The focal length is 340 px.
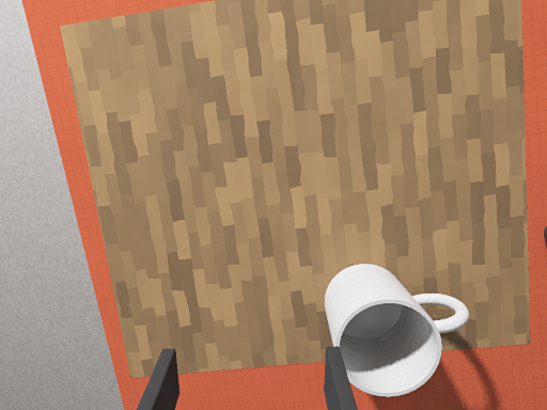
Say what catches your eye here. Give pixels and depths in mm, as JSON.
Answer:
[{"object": "mug", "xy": [386, 331], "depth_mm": 341}]

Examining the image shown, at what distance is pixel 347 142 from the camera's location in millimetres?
320

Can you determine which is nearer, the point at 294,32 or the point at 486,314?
the point at 294,32

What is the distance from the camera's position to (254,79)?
317mm

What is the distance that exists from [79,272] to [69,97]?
89.1cm

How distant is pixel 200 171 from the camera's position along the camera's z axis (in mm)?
332

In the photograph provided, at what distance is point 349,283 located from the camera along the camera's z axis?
0.991ft

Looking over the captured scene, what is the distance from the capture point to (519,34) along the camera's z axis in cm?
30.0

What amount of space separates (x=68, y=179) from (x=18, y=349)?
110.9cm

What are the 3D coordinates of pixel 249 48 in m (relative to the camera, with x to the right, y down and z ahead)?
(-0.022, -0.146, 0.313)

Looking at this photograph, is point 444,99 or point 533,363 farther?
point 533,363

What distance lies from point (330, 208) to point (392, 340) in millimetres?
140

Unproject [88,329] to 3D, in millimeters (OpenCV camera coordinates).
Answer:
(-596, 400, 1080)

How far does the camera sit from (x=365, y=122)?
317 mm

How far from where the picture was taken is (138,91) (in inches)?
12.74

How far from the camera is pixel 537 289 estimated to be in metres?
0.332

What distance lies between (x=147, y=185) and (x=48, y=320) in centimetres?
103.5
